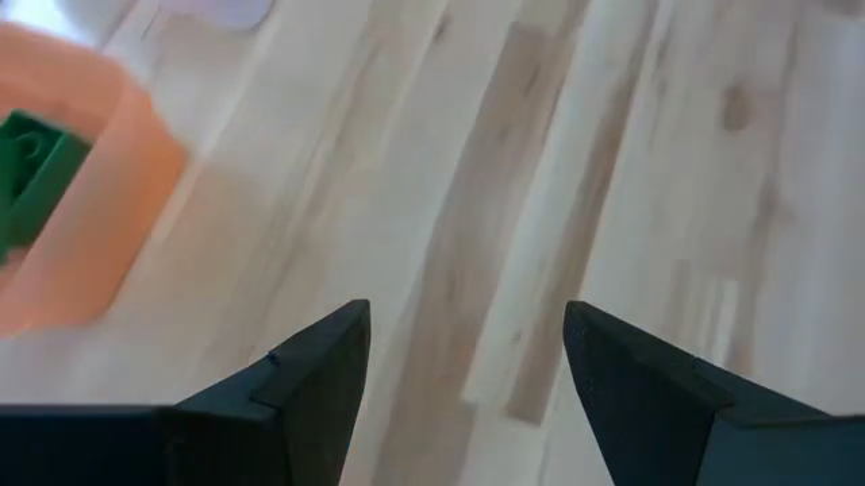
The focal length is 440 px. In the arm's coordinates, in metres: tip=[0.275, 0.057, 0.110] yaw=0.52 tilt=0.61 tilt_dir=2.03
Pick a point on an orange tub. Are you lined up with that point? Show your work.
Orange tub: pixel (64, 83)
Going straight down, the gripper lands at: (447, 343)
Gap right in the picture ≈ -0.210 m
Gap up in the picture ≈ 0.139 m
Picture right, in the arm's axes = (cos(yaw), sin(yaw)) = (cos(0.52), sin(0.52)) = (0.868, 0.497)
Picture up, in the arm's axes = (-sin(yaw), cos(yaw)) = (-0.497, 0.868)
Move = gap right × picture right + gap up × picture up = -0.210 × (0.868, 0.497) + 0.139 × (-0.497, 0.868) = (-0.251, 0.016) m
New position = tip + move = (0.275, 0.057) + (-0.251, 0.016) = (0.024, 0.073) m
Length of the move = √((-0.251)² + 0.016²) = 0.252 m
Lined up (within 0.02 m)? 0.252 ≥ 0.02, so no
